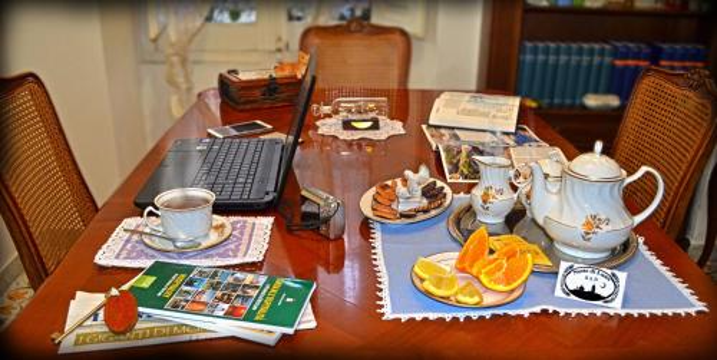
Could you check which is nearer to the camera, the white lace doily @ (x=215, y=256) or the laptop computer @ (x=233, y=164)? Answer: the white lace doily
Need to know how long the blue placemat @ (x=538, y=287) is before moving on. Give it in mm. A rough figure will do. Don't use digits. Answer: four hundred five millimetres
Please tell me the depth of the green book @ (x=222, y=296) as seen from the camera. Give it in mm. A rough figure will do. Don't use digits. Answer: one thousand one hundred twelve millimetres
